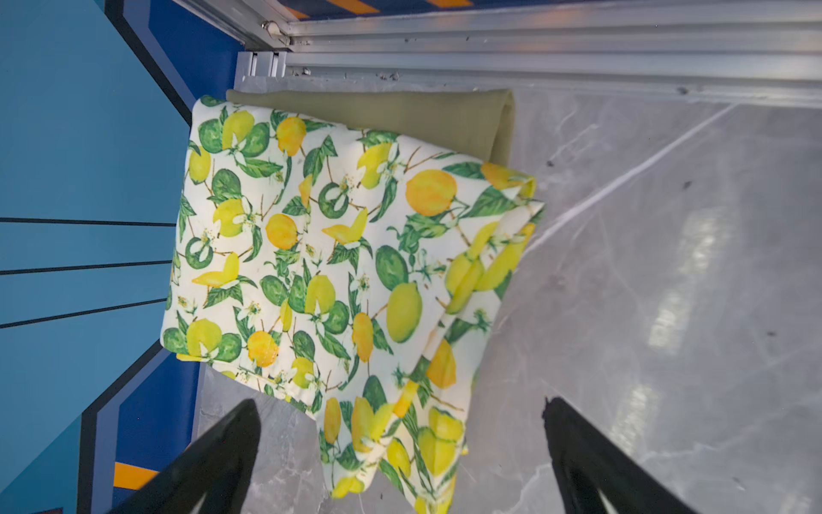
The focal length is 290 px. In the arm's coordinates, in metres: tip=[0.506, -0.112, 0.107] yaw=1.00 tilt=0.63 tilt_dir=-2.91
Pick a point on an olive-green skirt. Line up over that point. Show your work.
Olive-green skirt: pixel (401, 110)
Spot straight below the gripper: (440, 372)
Gap right in the image ≈ -0.039 m
Gap up in the image ≈ 0.124 m
Image right, in the arm's axes = (cos(yaw), sin(yaw)) = (cos(1.00), sin(1.00)) = (0.540, 0.841)
Image up, in the arm's axes = (-sin(yaw), cos(yaw)) = (-0.841, 0.540)
Move = gap right × image right + gap up × image up = -0.039 × (0.540, 0.841) + 0.124 × (-0.841, 0.540) = (-0.125, 0.034) m
New position = tip + move = (0.506, -0.112) + (-0.125, 0.034) = (0.381, -0.078) m
Distance to move = √((-0.125)² + 0.034²) = 0.130 m
Already lined up (within 0.02 m)? 0.130 ≥ 0.02, so no
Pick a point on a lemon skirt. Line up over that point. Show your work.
Lemon skirt: pixel (333, 267)
Spot straight below the gripper: (440, 372)
Gap right in the image ≈ -0.070 m
Gap up in the image ≈ 0.038 m
Image right, in the arm's axes = (cos(yaw), sin(yaw)) = (cos(1.00), sin(1.00)) = (0.540, 0.841)
Image up, in the arm's axes = (-sin(yaw), cos(yaw)) = (-0.841, 0.540)
Move = gap right × image right + gap up × image up = -0.070 × (0.540, 0.841) + 0.038 × (-0.841, 0.540) = (-0.070, -0.038) m
New position = tip + move = (0.506, -0.112) + (-0.070, -0.038) = (0.436, -0.150) m
Distance to move = √((-0.070)² + (-0.038)²) = 0.080 m
Already lined up (within 0.02 m)? 0.080 ≥ 0.02, so no
